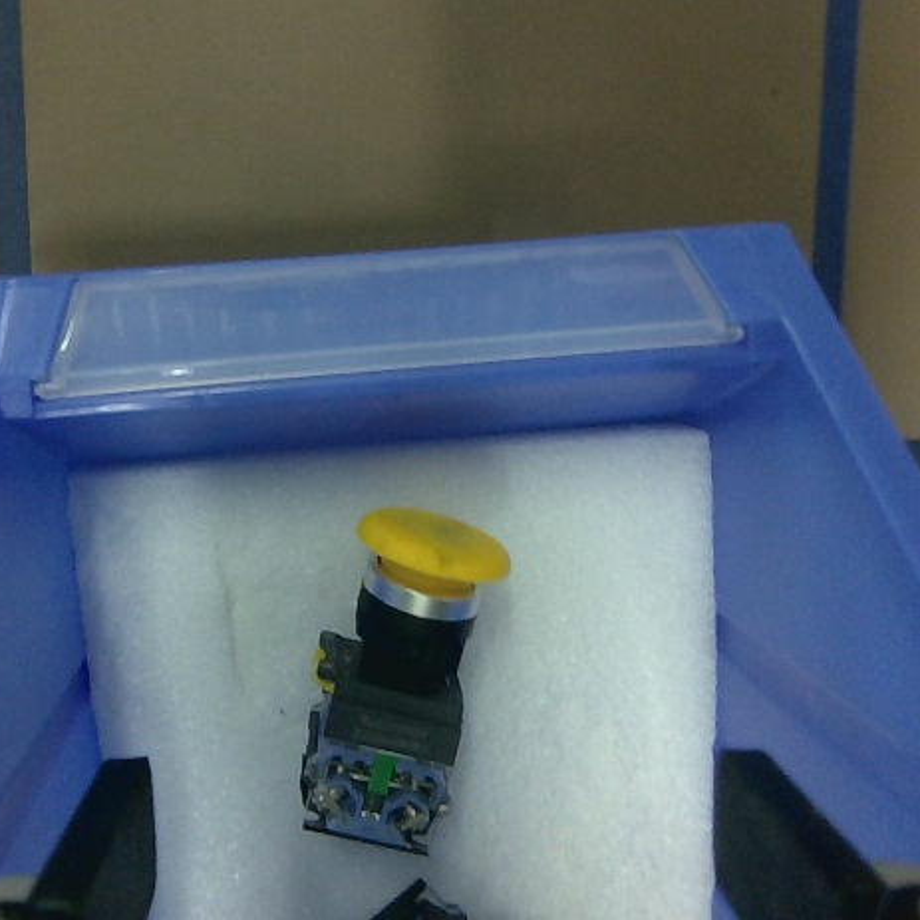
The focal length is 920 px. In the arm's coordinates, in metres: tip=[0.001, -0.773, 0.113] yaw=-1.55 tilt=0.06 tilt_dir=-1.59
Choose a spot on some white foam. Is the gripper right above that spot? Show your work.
White foam: at (219, 563)
Going straight down, the gripper lands at: (392, 657)
Error right in the picture ≈ -0.044 m
Error up in the picture ≈ 0.017 m
Picture right, in the arm's axes = (cos(yaw), sin(yaw)) = (cos(-1.55), sin(-1.55)) = (0.021, -1.000)
Picture up, in the arm's axes = (-sin(yaw), cos(yaw)) = (1.000, 0.021)
Move = error right × picture right + error up × picture up = -0.044 × (0.021, -1.000) + 0.017 × (1.000, 0.021) = (0.016, 0.044) m
Target = tip + move = (0.001, -0.773) + (0.016, 0.044) = (0.017, -0.729) m
Length of the move = √(0.016² + 0.044²) = 0.047 m
Lined up (within 0.02 m)? 0.047 ≥ 0.02, so no
